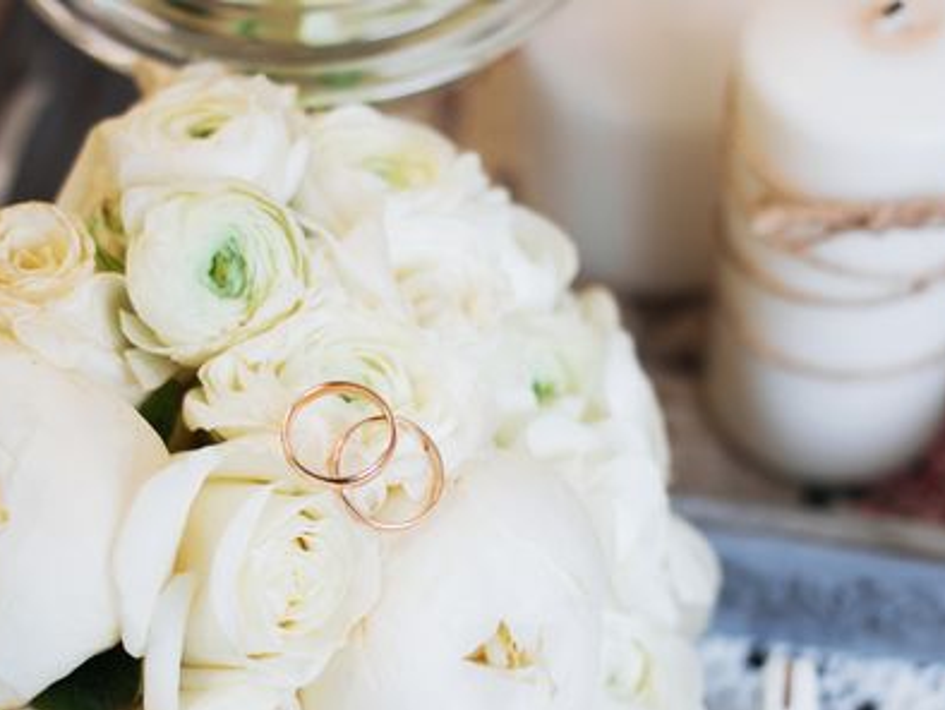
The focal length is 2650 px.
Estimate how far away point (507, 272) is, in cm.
54.9
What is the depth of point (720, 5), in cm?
68.6
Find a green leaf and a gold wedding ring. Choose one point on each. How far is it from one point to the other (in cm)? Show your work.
Green leaf: pixel (94, 692), depth ≈ 47.7 cm
Gold wedding ring: pixel (336, 461), depth ≈ 47.2 cm
Offset across the image ≈ 6.0 cm
Depth offset = 47.7 - 47.2 = 0.5 cm
Straight-line distance = sqrt(offset across the image^2 + depth offset^2) = sqrt(6.0^2 + 0.5^2) = 6.0 cm
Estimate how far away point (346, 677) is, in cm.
47.3
